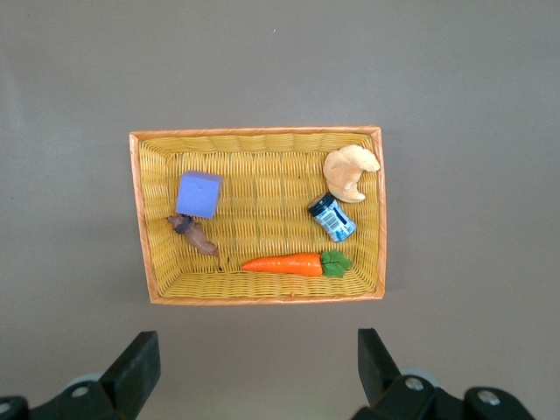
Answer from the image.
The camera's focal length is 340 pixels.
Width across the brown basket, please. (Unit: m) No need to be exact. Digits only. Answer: 0.40
